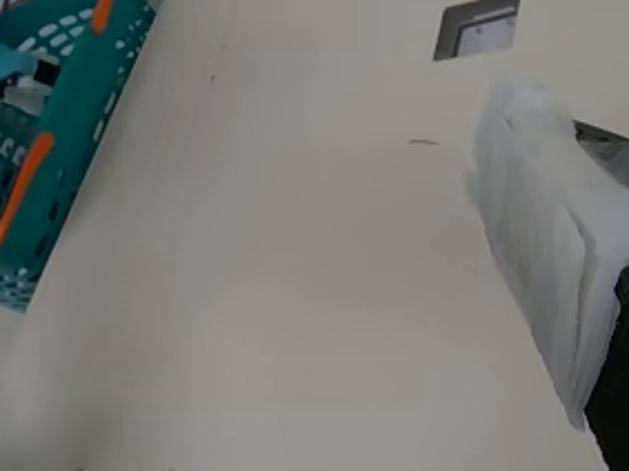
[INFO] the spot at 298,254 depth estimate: 0.615 m
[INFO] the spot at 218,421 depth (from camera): 0.587 m
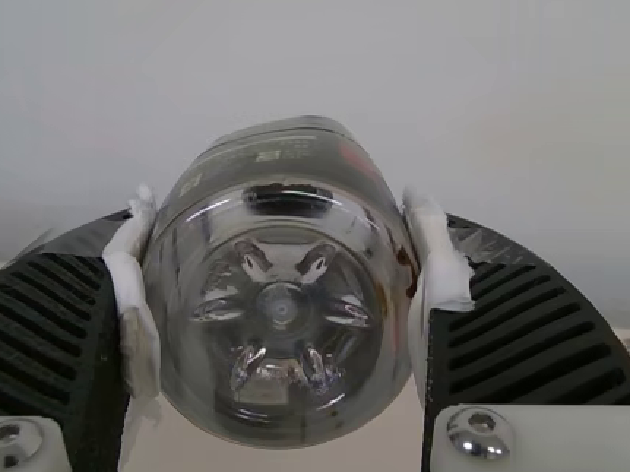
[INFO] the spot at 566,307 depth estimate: 0.087 m
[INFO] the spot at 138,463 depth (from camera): 0.271 m
